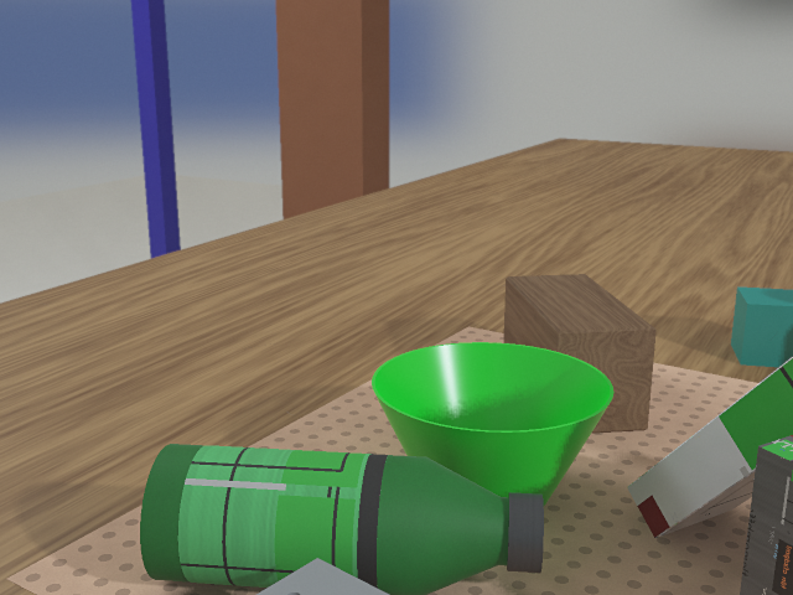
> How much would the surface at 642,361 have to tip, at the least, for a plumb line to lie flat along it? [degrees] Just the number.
0
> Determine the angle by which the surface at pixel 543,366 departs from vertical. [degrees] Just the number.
24
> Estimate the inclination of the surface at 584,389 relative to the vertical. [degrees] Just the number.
25
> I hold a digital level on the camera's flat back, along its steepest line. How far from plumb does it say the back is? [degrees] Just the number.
16
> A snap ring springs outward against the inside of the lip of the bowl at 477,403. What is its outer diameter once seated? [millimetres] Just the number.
110
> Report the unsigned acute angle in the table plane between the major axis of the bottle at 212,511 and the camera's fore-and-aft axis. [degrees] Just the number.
84
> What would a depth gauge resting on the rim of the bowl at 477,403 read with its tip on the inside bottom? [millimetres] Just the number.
51
